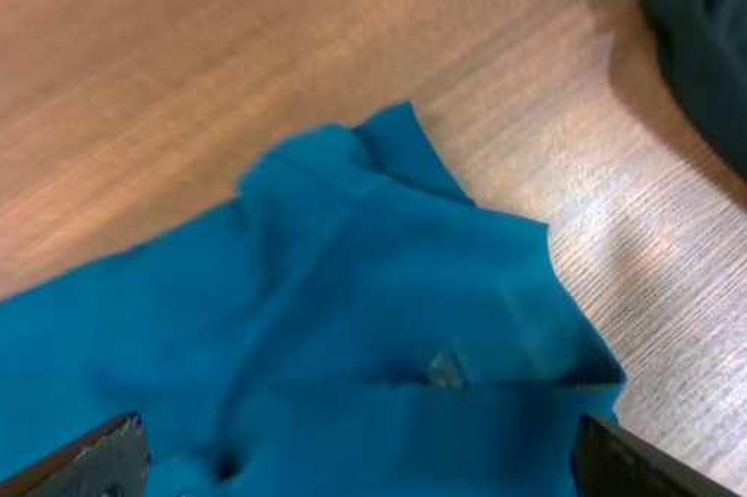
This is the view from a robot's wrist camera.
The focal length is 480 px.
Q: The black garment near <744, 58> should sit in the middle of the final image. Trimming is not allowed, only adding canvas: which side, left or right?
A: right
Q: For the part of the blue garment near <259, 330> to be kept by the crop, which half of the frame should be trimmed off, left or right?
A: right
